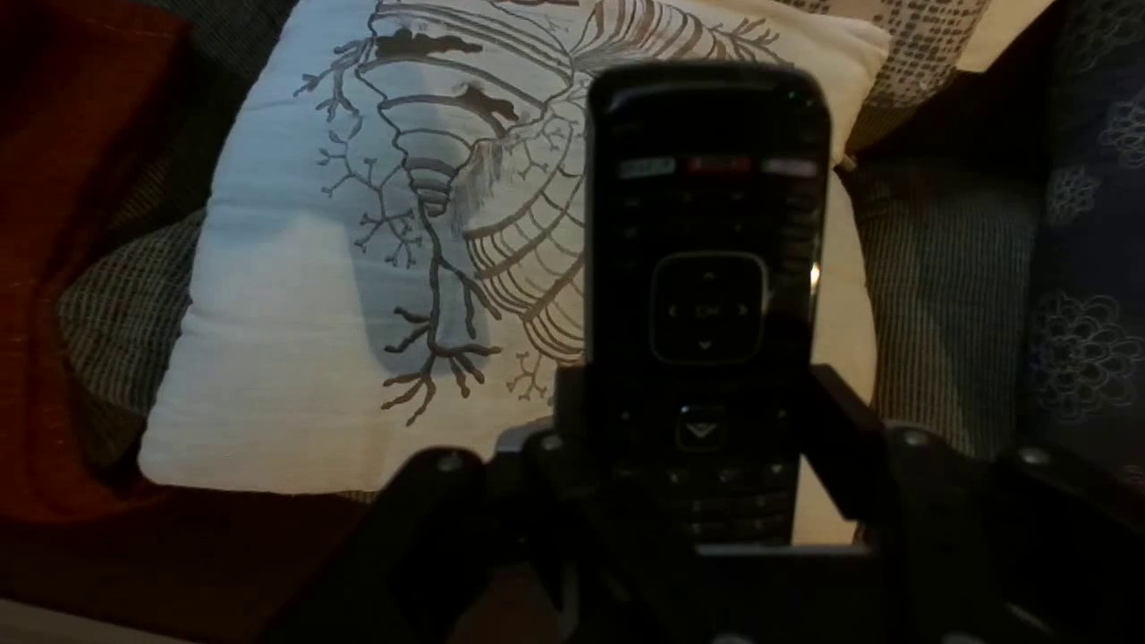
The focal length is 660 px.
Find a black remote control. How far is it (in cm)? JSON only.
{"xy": [709, 131], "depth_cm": 13.9}
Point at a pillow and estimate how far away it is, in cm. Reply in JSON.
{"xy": [376, 343], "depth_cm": 32.6}
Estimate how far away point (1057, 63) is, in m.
0.564
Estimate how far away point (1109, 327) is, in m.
0.479
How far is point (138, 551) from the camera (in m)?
0.611
